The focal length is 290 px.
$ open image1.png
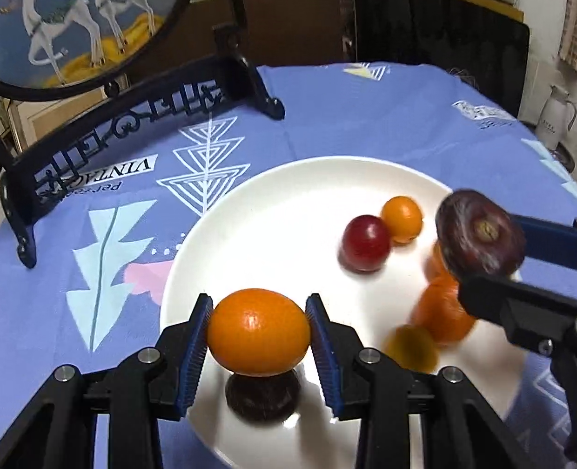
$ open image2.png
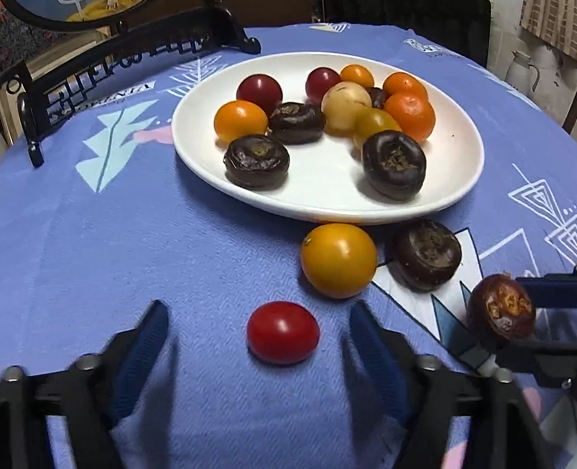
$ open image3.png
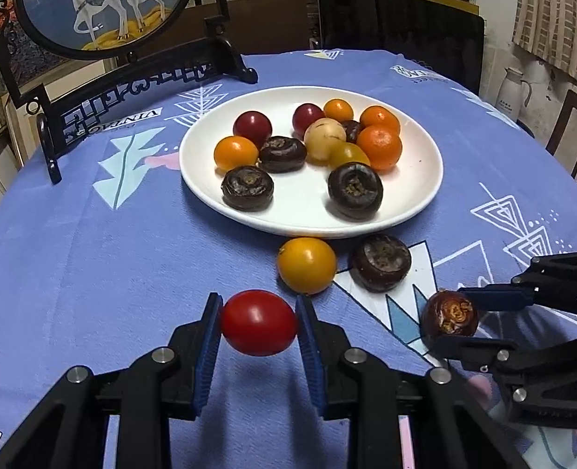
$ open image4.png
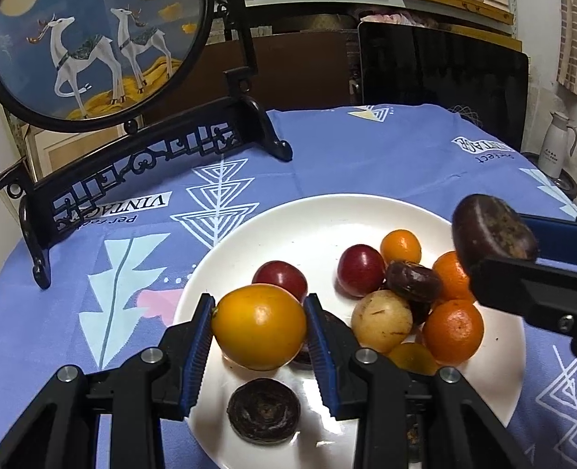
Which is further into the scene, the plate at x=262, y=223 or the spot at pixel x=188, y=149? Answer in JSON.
{"answer": "spot at pixel x=188, y=149"}
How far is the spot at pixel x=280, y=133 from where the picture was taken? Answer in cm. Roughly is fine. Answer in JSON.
{"answer_cm": 48}
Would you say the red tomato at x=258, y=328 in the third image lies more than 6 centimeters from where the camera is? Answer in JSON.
{"answer": true}
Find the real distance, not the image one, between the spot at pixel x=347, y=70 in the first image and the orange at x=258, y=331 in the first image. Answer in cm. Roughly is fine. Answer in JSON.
{"answer_cm": 53}
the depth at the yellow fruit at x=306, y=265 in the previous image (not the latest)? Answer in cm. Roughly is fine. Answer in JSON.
{"answer_cm": 17}
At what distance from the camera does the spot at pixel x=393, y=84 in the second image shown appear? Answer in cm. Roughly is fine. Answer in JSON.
{"answer_cm": 22}
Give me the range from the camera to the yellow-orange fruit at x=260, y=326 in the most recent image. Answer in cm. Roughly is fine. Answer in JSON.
{"answer_cm": 10}
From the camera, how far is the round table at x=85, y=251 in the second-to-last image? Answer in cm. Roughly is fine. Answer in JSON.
{"answer_cm": 21}
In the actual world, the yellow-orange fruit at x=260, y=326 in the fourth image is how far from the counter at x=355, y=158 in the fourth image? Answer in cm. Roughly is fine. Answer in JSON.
{"answer_cm": 34}
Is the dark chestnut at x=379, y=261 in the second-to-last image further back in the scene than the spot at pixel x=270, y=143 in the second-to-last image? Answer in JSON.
{"answer": false}
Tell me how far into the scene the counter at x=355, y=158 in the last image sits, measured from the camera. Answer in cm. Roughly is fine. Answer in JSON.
{"answer_cm": 39}
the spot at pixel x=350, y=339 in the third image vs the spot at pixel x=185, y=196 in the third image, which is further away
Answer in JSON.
{"answer": "spot at pixel x=185, y=196 in the third image"}
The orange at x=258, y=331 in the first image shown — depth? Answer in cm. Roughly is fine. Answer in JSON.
{"answer_cm": 9}
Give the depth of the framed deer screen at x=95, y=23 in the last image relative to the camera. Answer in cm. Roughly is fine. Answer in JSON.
{"answer_cm": 20}
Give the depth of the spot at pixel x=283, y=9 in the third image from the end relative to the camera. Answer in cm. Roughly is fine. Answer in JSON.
{"answer_cm": 89}
